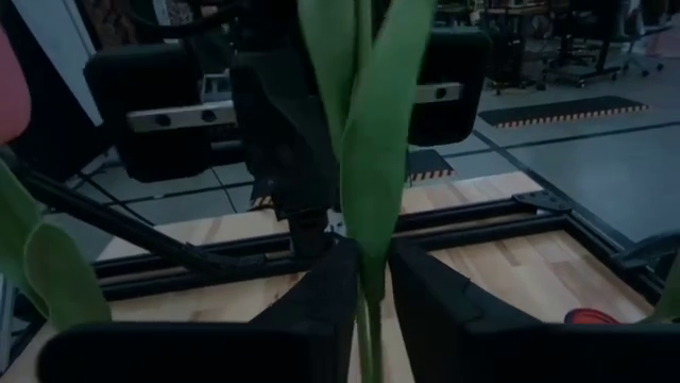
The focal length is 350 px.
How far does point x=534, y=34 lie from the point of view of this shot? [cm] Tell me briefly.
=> Roughly 405.0cm.
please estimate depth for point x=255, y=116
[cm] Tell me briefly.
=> Depth: 16.2cm.
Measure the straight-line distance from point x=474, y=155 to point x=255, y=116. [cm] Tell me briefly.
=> About 264.4cm.
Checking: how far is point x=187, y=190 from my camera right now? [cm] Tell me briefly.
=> Roughly 267.4cm.
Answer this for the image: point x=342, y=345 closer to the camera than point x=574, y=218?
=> yes
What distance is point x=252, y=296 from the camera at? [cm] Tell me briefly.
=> I'd say 44.4cm.
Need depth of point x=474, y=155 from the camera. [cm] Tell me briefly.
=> Estimated at 258.6cm.
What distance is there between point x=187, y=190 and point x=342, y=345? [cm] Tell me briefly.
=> Somewhere around 288.0cm.
